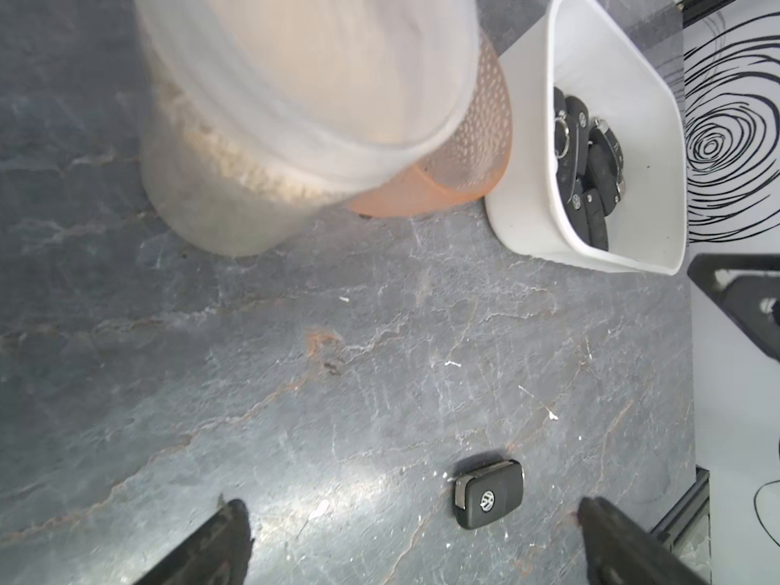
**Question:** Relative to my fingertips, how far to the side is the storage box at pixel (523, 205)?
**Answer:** 0.071 m to the right to line up with the storage box at pixel (523, 205).

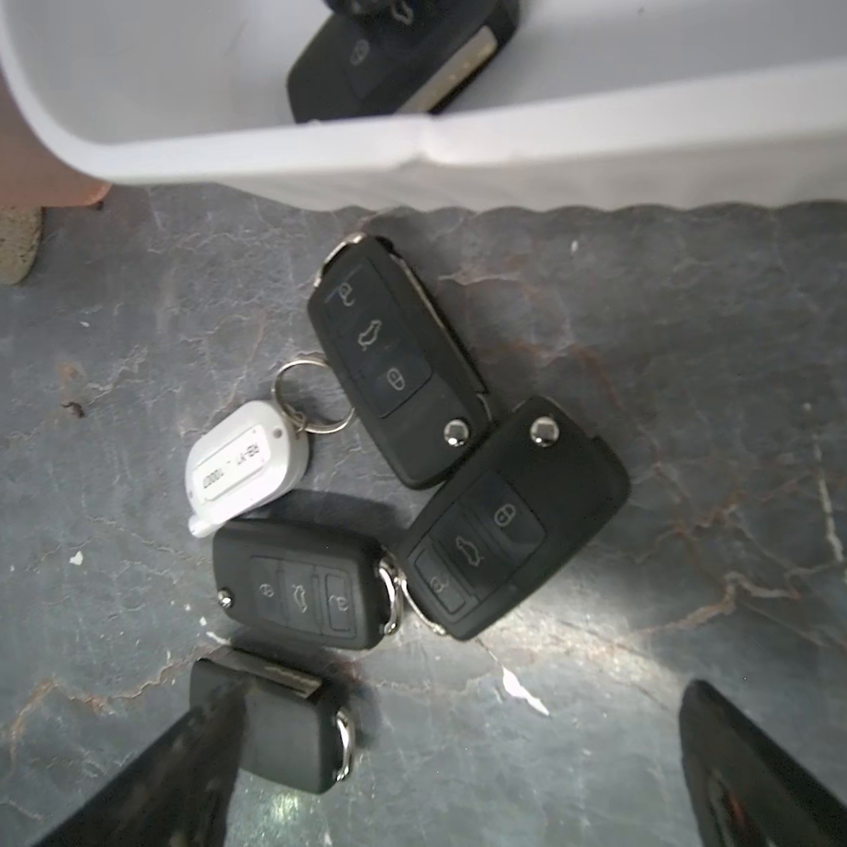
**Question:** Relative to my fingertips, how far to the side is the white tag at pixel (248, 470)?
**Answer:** 0.072 m to the left to line up with the white tag at pixel (248, 470).

